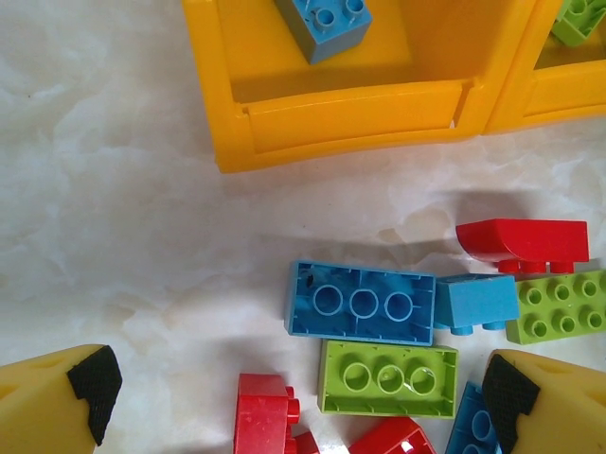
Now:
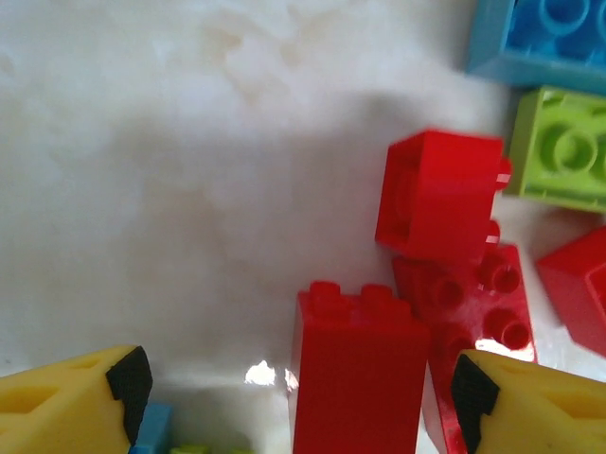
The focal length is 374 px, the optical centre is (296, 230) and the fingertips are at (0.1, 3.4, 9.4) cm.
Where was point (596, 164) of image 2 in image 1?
[371, 384]
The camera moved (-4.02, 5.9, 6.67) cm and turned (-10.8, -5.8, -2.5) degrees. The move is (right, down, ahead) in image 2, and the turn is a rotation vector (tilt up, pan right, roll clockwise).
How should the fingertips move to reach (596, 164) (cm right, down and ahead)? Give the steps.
Same point in image 1: (371, 384)
Lens distortion: small
Corrected for the turn = (371, 384) rotated by (10.8, 5.8, 2.5) degrees = (401, 313)
Shift in x = 401 - 596 = -195 px
Pixels from centre = 401 - 296 = 105 px
Depth = (focal length · move right - pixels from centre · move ahead) / shift = (374 · (-4.02) - 105 · 6.67) / (-195) = (-1503.48 - 700.35) / (-195) = -2203.83 / (-195) = 11.3 cm
Right of the camera = (x - centre x) · depth / focal length = (596 - 296) · 11.3 / 374 = 9.1 cm
Down from the camera = (y - centre y) · depth / focal length = (164 - 230) · 11.3 / 374 = -2.0 cm
Offset = (right, down, depth) - fingertips = (9.1, -2.0, 11.3) - (0.1, 3.4, 9.4) = (9.0, -5.4, 1.9) cm
If I closed now, would that point be between the fingertips? no
